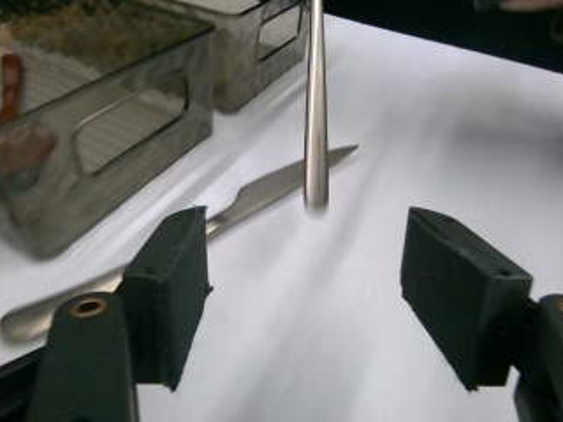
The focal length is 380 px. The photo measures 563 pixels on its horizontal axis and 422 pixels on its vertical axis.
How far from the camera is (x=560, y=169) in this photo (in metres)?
0.305

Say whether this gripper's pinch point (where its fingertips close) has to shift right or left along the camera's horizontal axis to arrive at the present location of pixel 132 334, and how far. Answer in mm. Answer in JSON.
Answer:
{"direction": "left", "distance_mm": 33}

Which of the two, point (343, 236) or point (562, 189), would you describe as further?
point (562, 189)

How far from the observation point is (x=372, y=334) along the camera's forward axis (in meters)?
0.183

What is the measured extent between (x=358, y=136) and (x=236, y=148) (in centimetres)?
9.9

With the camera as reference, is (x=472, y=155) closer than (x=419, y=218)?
No

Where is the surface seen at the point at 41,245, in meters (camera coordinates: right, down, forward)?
(-0.115, 0.016, 0.179)

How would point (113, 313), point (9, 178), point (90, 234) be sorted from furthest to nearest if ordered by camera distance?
point (90, 234) → point (9, 178) → point (113, 313)

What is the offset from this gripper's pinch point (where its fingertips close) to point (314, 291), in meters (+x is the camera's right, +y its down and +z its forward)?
(0.010, 0.034, 0.083)

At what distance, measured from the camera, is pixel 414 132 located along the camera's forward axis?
31.8 centimetres

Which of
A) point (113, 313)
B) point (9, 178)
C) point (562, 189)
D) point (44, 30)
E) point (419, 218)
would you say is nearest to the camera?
point (113, 313)

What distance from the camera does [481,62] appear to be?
0.446 meters

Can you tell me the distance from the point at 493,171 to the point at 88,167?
10.90 inches

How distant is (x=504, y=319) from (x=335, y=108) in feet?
0.931

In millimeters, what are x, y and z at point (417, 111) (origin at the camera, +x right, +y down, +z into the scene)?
(122, -89, 344)

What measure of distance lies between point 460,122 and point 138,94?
0.274 meters

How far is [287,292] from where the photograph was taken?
194 millimetres

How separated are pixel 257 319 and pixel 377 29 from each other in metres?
0.434

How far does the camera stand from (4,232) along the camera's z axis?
183mm

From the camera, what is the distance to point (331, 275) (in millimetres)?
205

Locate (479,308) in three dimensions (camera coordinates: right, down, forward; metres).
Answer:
(0.037, 0.018, 0.071)

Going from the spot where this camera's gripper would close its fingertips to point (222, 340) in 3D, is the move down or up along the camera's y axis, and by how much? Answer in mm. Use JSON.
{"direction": "down", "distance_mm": 51}

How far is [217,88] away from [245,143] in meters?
0.051

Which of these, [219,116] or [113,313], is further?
[219,116]

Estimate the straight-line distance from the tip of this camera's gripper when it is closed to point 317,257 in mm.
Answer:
101

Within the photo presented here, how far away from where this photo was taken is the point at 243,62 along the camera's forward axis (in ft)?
0.932

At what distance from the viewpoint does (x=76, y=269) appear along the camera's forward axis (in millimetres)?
187
